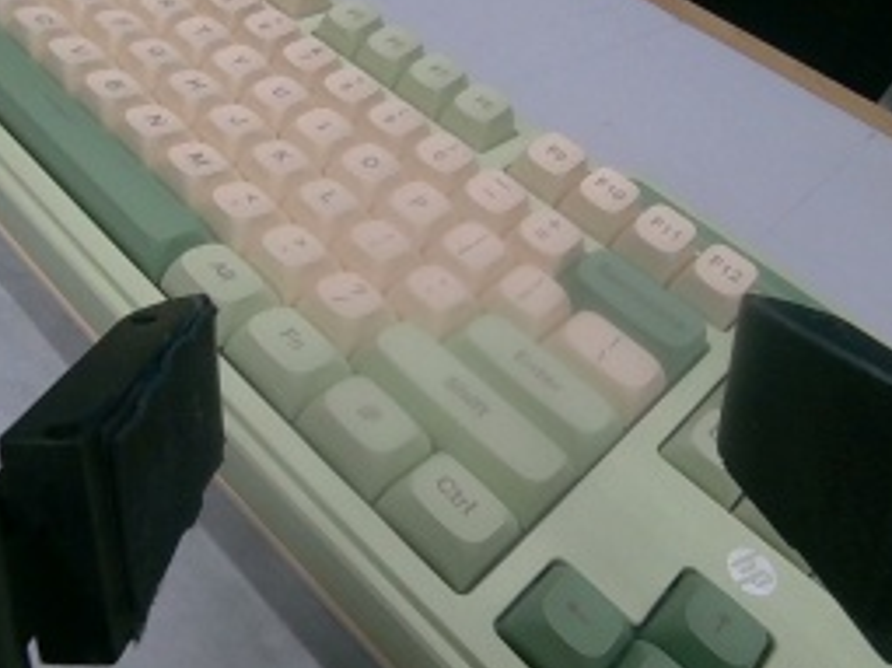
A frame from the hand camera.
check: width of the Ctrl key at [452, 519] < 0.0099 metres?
No

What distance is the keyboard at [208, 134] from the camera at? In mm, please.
~202 millimetres

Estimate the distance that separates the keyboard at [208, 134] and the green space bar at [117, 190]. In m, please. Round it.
~0.03 metres

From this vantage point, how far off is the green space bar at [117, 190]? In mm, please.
~177 millimetres

